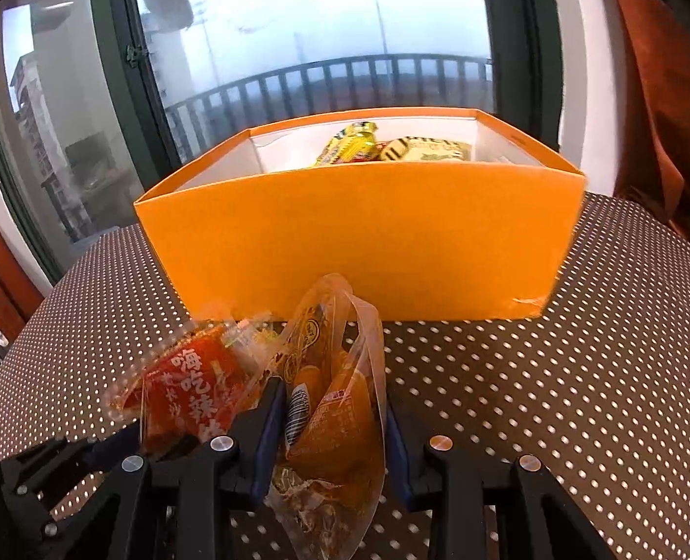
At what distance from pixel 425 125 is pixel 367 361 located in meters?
0.314

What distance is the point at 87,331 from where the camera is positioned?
25.0 cm

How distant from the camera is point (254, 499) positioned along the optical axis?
5.6cm

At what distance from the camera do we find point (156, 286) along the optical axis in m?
0.292

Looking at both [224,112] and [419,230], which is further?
[224,112]

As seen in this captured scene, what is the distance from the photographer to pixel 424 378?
0.566 ft

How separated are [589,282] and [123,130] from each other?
82.0cm

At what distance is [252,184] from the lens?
149 millimetres

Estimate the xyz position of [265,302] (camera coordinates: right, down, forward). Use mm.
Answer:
(-56, 16, 210)

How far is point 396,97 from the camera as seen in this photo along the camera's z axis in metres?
0.501

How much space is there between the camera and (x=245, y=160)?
33.1 cm

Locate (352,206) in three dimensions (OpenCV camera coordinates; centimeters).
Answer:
(0.4, -3.8, 15.3)

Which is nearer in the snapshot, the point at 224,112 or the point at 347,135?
the point at 347,135

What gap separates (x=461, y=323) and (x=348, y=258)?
0.094 meters

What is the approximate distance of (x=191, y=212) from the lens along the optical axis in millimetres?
164

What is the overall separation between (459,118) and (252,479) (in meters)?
0.380

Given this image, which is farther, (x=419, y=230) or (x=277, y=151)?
(x=277, y=151)

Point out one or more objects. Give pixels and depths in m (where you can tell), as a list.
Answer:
- balcony railing (332, 72): 0.477 m
- clear orange snack packet (332, 415)
- orange curtain (666, 87)
- orange box (362, 239): 0.166 m
- red packet (190, 390)
